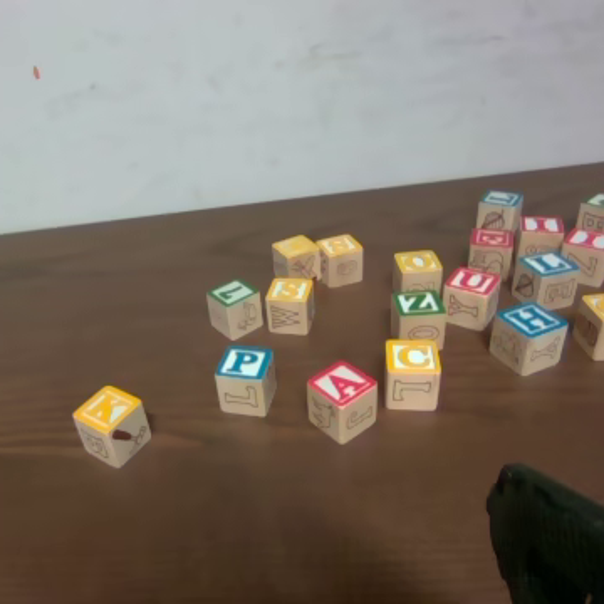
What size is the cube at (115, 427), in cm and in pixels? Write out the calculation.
True size ~ 4.0 cm
Opposite edges: (91, 399), (135, 451)
Apparent size = sqrt((135 - 91)**2 + (451 - 399)**2) = 68 px
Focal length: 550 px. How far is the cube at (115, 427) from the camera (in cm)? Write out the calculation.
Distance from the camera = focal length * true size / apparent size = 550 * 4.0 / 68 = 32.4 cm
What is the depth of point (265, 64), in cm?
54.1
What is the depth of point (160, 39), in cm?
53.0
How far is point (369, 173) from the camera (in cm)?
59.9
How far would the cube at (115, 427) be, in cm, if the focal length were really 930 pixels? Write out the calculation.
Distance from the camera = focal length * true size / apparent size = 930 * 4.0 / 68 = 54.7 cm
